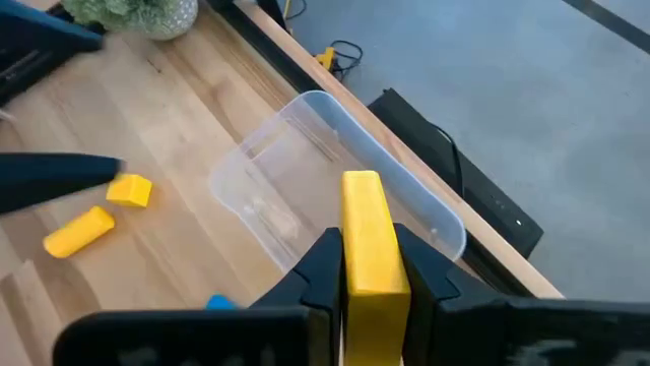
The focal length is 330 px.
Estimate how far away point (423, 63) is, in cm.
137.5
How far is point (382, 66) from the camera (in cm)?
139.6
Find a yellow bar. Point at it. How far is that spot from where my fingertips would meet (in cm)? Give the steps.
Where the fingertips would meet: pixel (363, 240), depth ~ 10.9 cm
Yellow bar: pixel (366, 236), depth ~ 9.0 cm
Ahead = object depth - fingertip depth = 9.0 - 10.9 = -1.9 cm
Right of the fingertips ~ -0.1 cm
Down from the fingertips ~ -0.4 cm
Distance = sqrt(ahead**2 + right**2 + down**2) = sqrt((-1.9)**2 + (-0.1)**2 + (-0.4)**2) = 1.9 cm
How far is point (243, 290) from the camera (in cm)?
34.1
